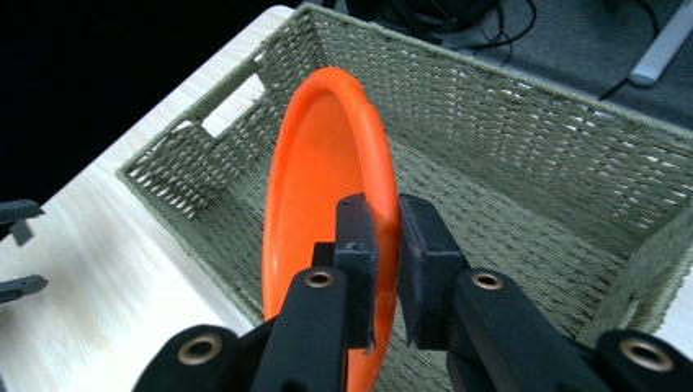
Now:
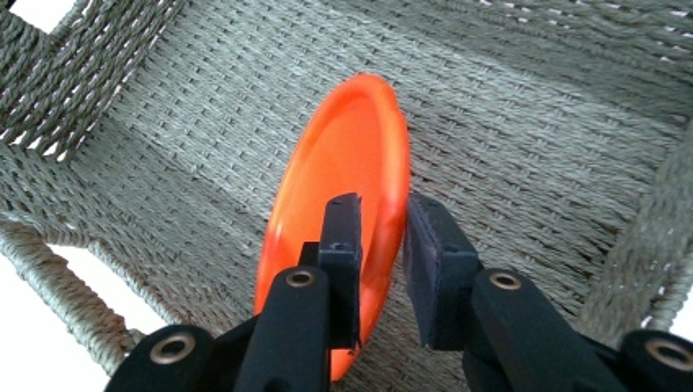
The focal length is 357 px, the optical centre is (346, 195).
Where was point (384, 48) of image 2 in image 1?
[433, 176]
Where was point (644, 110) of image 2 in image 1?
[603, 245]
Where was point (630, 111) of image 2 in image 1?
[594, 244]
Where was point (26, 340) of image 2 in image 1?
[137, 349]
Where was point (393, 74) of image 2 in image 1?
[437, 195]
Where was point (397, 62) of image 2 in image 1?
[441, 188]
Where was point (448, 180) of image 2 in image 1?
hidden
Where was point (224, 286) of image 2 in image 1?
hidden
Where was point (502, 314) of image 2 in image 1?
on the gripper
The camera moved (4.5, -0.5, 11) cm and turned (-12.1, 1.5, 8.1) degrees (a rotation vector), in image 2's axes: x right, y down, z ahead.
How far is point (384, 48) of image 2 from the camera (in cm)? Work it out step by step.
Same point in image 1: (433, 176)
Lens distortion: small
With the camera's turn undone = (433, 176) rotated by (12.1, -1.5, -8.1) degrees = (417, 87)
Disparity in y = 87 - 48 = 39 px
Pixels from centre = 87 - 195 = -108 px
Depth = (focal length * move down - pixels from centre * move ahead) / disparity = (357 * (-0.5) - (-108) * 11) / 39 = (-178.5 - (-1188)) / 39 = 1009.5 / 39 = 25.9 cm
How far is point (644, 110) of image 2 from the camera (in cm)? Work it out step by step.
Same point in image 1: (603, 245)
Lens distortion: small
With the camera's turn undone = (603, 245) rotated by (12.1, -1.5, -8.1) degrees = (589, 134)
Disparity in x = 589 - 644 = -55 px
Pixels from centre = 589 - 346 = 243 px
Depth = (focal length * move right - pixels from centre * move ahead) / disparity = (357 * 4.5 - 243 * 11) / (-55) = (1606.5 - 2673) / (-55) = -1066.5 / (-55) = 19.4 cm
